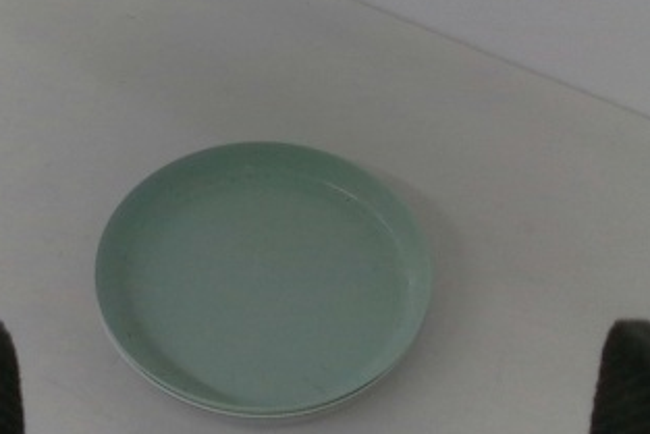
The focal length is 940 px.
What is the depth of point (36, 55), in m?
0.67
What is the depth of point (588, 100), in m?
0.65
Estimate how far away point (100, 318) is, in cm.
52.6
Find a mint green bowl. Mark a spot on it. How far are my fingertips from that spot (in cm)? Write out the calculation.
Where the fingertips would meet: at (312, 392), depth ≈ 11.9 cm
Mint green bowl: at (266, 258), depth ≈ 55.3 cm
Forward = object depth - fingertip depth = 55.3 - 11.9 = 43.4 cm
Right of the fingertips ≈ -0.3 cm
Down from the fingertips ≈ 3.7 cm
Total distance = √(forward² + right² + down²) = √(43.4² + (-0.3)² + 3.7²) = 43.6 cm
